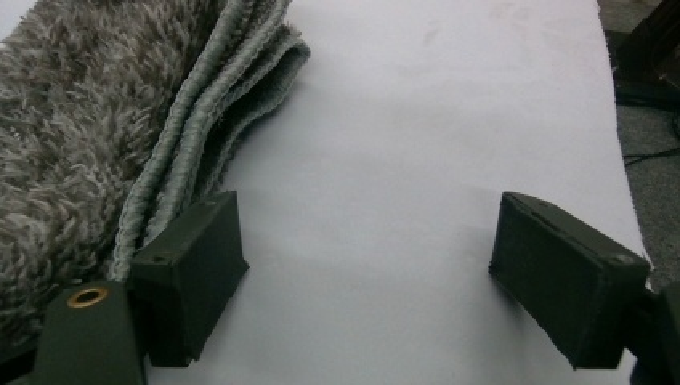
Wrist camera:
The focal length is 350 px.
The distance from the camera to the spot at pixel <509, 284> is 8.7 centimeters.
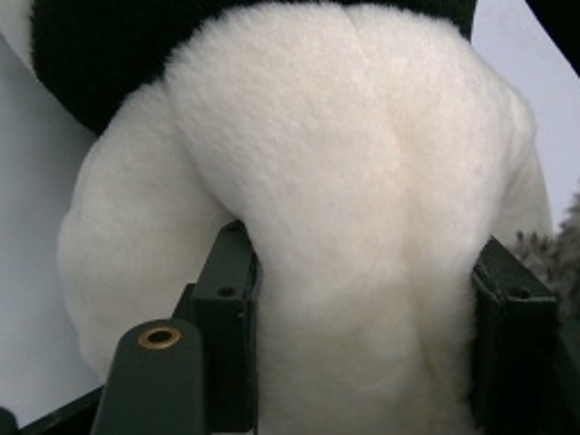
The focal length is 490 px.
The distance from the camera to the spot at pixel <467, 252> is 8.2 centimeters.
